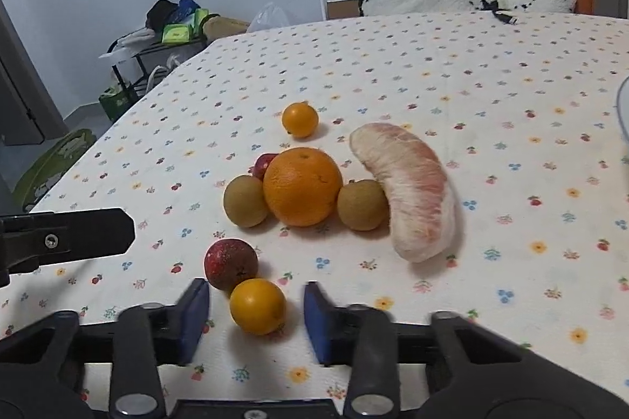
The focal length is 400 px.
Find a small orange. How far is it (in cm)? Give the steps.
Location: (259, 305)
Opposite edges: (256, 277), (260, 336)
Span in pixels = sqrt((260 - 256)**2 + (336 - 277)**2) = 59 px
True span ~ 2.5 cm
Distance from the camera = focal length * true span / span in pixels = 400 * 2.5 / 59 = 16.9 cm
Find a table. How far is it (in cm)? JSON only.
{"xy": [513, 321], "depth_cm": 13.6}
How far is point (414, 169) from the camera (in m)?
0.189
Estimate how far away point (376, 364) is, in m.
0.070
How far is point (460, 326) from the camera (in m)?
0.081
